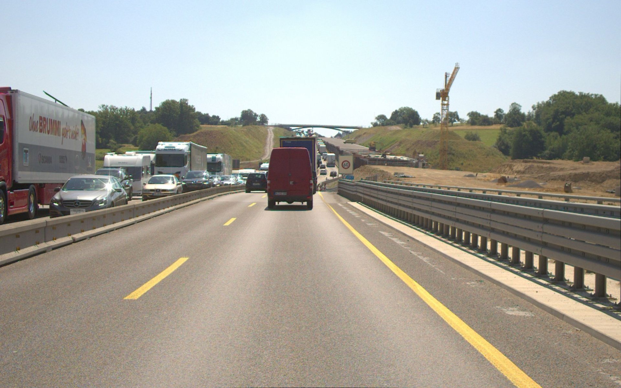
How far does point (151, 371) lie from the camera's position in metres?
8.69

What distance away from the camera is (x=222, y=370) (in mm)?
8714

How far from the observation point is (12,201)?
106 feet

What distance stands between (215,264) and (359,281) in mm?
3611

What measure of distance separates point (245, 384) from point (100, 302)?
5427 mm

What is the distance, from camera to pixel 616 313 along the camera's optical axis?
39.5 ft

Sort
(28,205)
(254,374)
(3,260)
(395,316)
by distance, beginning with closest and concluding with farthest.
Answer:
1. (254,374)
2. (395,316)
3. (3,260)
4. (28,205)

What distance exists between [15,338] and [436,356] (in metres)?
3.91

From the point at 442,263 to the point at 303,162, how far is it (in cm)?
2713

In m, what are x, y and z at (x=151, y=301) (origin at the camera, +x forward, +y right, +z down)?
(13.39, -1.89, 1.34)

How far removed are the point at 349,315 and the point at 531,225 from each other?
511 cm

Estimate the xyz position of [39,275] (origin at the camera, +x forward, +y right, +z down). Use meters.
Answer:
(16.67, -4.04, 1.28)

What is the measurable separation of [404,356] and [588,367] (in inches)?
60.0

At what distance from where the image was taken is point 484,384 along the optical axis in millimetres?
8173

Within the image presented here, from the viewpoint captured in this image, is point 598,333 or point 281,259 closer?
point 598,333

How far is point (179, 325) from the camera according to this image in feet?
37.0

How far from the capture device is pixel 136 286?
1512cm

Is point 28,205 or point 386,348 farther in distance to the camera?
point 28,205

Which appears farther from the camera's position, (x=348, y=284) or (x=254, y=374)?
(x=348, y=284)

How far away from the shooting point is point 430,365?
8.99 m

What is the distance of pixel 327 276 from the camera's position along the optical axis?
16936 millimetres

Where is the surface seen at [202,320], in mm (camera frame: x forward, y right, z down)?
(11690, -1113, 1372)

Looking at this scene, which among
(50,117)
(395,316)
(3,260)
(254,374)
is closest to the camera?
(254,374)
